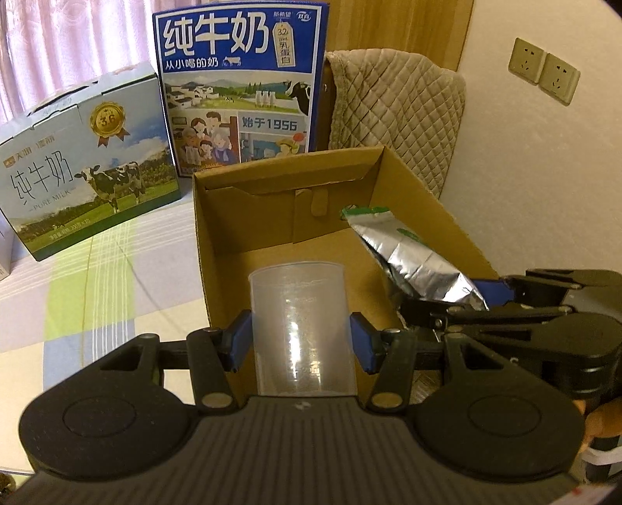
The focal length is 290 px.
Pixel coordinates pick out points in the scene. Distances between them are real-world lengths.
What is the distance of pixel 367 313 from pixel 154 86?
1.199 ft

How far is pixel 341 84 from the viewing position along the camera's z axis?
0.423 metres

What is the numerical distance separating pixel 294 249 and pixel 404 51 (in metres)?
0.460

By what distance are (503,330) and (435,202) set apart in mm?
175

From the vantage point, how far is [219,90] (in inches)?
12.99

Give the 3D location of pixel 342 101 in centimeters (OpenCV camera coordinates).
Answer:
(6.8, -24.8, 44.9)

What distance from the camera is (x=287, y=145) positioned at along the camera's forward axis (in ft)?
1.270

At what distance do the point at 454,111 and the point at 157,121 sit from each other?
2.099ft

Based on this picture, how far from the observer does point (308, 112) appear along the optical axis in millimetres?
346

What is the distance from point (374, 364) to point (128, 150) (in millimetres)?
367

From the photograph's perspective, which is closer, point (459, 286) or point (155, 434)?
point (155, 434)

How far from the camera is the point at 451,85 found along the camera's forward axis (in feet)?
1.723

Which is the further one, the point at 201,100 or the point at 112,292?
the point at 201,100

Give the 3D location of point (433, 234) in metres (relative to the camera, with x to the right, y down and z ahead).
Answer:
(0.129, -0.013, 0.266)

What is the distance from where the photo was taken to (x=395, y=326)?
0.999 feet

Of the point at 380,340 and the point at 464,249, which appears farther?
the point at 464,249

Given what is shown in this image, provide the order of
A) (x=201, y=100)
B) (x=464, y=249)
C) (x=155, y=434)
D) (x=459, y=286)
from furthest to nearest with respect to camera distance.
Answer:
(x=201, y=100) > (x=464, y=249) > (x=459, y=286) > (x=155, y=434)

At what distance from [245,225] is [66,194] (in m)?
0.256

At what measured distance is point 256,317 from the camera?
0.445 ft

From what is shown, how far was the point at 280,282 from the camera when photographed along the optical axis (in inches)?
5.36

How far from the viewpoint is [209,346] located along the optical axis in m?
0.087

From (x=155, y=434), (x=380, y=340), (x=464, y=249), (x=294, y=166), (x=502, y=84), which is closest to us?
(x=155, y=434)

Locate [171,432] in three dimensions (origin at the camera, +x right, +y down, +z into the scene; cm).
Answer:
(-2.7, 3.8, 4.6)
